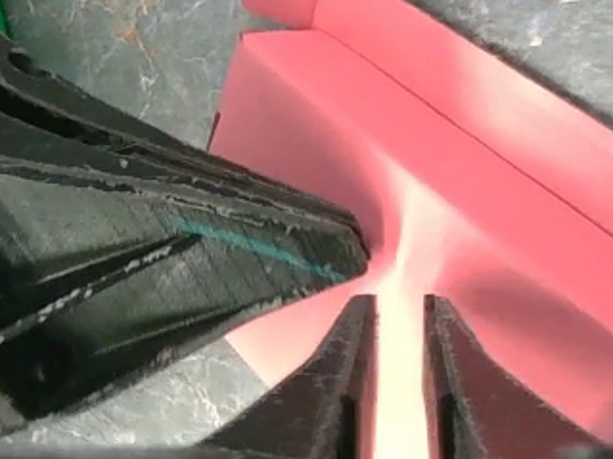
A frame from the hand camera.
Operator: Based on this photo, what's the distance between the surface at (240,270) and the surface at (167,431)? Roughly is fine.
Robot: about 16 centimetres
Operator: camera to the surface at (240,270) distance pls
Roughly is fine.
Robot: about 16 centimetres
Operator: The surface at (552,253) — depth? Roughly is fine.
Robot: about 14 centimetres
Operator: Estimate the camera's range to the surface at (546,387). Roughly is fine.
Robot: about 14 centimetres
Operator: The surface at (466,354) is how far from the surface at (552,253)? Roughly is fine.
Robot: about 4 centimetres
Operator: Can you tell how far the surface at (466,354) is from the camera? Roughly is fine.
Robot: about 11 centimetres
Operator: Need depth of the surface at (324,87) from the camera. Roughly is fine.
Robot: about 18 centimetres
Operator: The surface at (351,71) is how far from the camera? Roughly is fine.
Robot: about 19 centimetres
